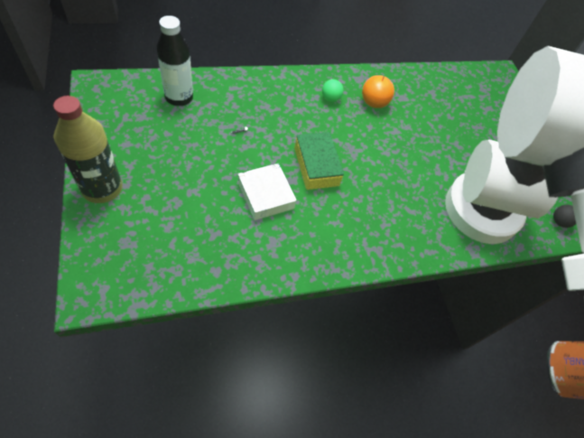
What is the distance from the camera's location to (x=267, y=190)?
73.2cm

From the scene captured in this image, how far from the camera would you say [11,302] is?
130.5 centimetres

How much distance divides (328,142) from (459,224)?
273mm

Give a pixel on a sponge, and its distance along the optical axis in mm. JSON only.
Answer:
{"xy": [318, 160], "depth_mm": 765}

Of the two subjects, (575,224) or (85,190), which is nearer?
(85,190)

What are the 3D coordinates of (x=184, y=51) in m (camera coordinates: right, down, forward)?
(-0.180, -0.281, 0.751)

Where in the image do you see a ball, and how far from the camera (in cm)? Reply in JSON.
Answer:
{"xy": [564, 216], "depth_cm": 77.3}

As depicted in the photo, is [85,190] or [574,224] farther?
[574,224]

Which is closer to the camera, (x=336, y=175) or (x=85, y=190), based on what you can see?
(x=85, y=190)

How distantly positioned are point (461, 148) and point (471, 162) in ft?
0.463

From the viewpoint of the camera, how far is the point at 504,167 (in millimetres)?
662

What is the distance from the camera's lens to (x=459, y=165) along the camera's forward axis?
85.0 centimetres

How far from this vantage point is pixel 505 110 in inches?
18.10

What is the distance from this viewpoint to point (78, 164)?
0.628 metres

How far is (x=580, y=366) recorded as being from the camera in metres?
0.398

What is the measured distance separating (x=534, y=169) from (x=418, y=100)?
358 mm

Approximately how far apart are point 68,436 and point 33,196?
2.524ft

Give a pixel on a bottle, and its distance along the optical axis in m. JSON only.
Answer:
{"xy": [86, 152], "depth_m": 0.610}

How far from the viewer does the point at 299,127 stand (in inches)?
33.41

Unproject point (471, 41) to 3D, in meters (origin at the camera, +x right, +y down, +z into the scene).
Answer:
(0.933, -0.919, 2.254)
